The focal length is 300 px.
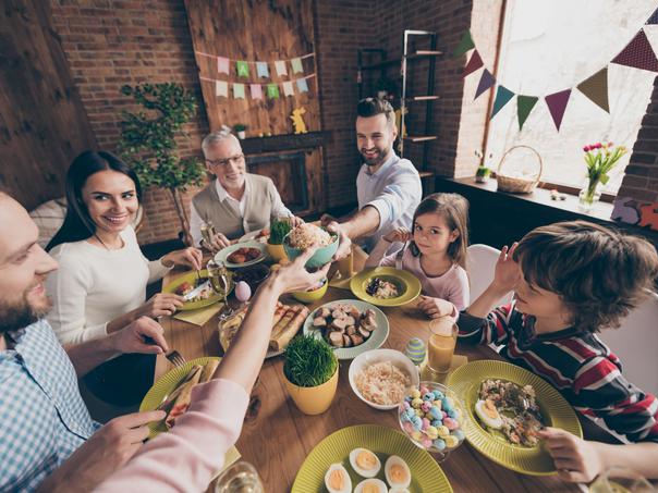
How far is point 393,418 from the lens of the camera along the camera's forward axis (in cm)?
86

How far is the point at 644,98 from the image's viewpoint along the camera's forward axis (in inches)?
96.4

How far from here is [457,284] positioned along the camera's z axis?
1.52m

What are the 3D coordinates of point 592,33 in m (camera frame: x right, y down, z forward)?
(2.40, -1.95, 2.69)

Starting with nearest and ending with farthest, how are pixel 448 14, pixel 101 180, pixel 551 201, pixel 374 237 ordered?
pixel 101 180
pixel 374 237
pixel 551 201
pixel 448 14

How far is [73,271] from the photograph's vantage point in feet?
4.68

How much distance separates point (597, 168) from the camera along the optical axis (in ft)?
8.07

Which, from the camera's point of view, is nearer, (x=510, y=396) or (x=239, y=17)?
(x=510, y=396)

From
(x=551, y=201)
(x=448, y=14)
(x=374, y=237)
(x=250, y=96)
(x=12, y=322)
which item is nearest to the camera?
(x=12, y=322)

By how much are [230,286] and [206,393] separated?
84cm

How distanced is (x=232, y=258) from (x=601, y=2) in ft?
12.3

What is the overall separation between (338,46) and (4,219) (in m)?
5.14

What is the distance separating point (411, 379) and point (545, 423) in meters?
0.37

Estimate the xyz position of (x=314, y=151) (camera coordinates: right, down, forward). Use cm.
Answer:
(-24, -159, 506)

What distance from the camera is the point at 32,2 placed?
133 inches

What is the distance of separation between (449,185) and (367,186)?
6.21 ft

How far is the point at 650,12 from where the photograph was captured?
7.64 ft

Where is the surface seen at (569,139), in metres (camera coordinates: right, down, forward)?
(2.48, -1.10, 3.05)

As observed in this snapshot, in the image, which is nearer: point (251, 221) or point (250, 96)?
point (251, 221)

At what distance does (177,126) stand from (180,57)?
98 centimetres

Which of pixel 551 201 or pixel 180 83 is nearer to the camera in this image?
pixel 551 201

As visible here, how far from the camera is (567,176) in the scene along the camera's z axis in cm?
314

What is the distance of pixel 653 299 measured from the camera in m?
1.03
